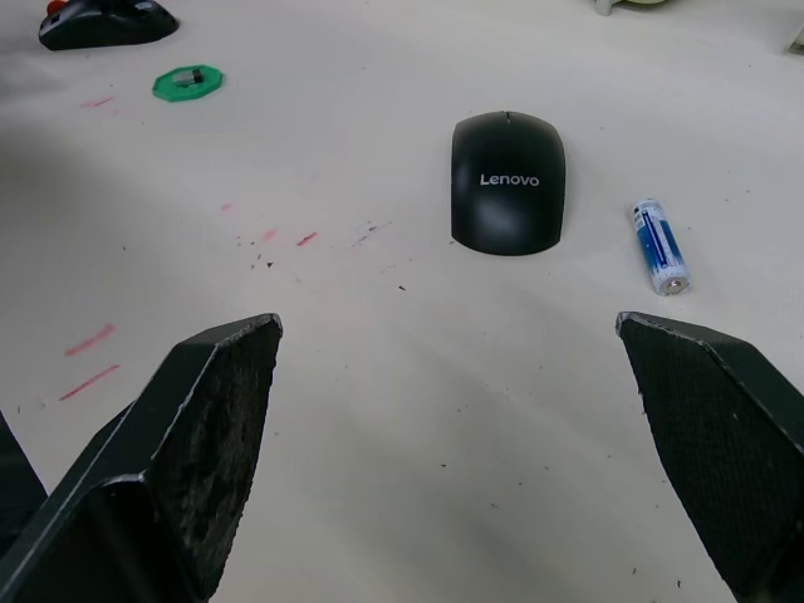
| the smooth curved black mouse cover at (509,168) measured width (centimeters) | 5.3 |
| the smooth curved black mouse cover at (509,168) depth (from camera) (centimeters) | 22.1 |
